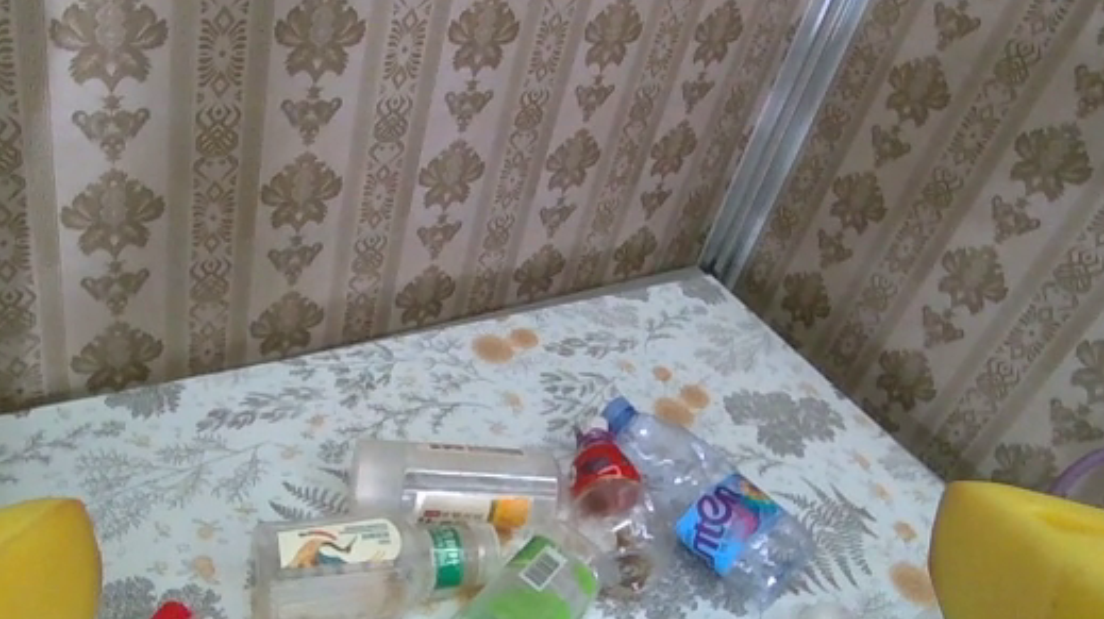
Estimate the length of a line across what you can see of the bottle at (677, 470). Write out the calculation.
Real size ≈ 19.3 cm
Endpoints: (609, 402), (788, 581)
Size in the image = √((788 - 609)² + (581 - 402)²) = 253 px
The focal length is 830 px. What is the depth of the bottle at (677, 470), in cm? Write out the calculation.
Distance from the camera = focal length · real size / size in the image = 830 · 19.3 / 253 = 63.3 cm
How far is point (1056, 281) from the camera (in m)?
0.747
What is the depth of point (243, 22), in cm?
55.8
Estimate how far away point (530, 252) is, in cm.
86.7
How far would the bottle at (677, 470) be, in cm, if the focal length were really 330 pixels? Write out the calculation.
Distance from the camera = focal length · real size / size in the image = 330 · 19.3 / 253 = 25.2 cm
